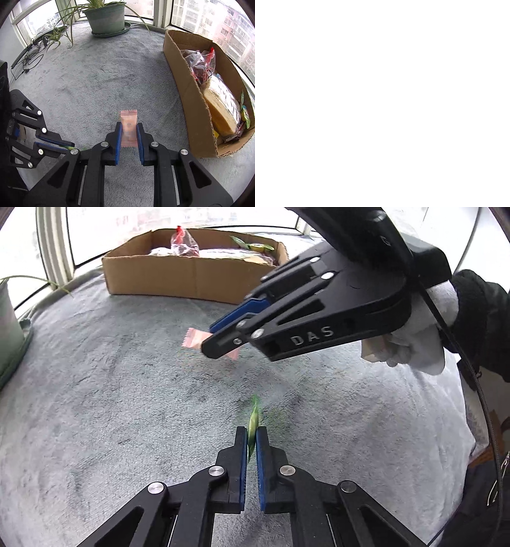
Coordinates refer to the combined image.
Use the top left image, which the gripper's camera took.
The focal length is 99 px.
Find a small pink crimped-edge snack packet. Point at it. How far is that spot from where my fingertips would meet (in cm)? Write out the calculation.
Where the fingertips would meet: at (129, 127), depth ≈ 12.9 cm
Small pink crimped-edge snack packet: at (128, 126), depth ≈ 12.1 cm
Forward = object depth - fingertip depth = 12.1 - 12.9 = -0.8 cm
Right of the fingertips ≈ 0.0 cm
Down from the fingertips ≈ -0.5 cm
Straight-line distance = sqrt(forward^2 + right^2 + down^2) = sqrt((-0.8)^2 + 0.0^2 + (-0.5)^2) = 0.9 cm
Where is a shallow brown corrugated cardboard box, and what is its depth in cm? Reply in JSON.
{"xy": [183, 89], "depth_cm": 13.8}
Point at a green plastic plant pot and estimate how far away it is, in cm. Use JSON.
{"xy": [106, 17], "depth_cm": 21.1}
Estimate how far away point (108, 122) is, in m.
0.15
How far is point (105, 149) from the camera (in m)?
0.07
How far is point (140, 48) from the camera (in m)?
0.23
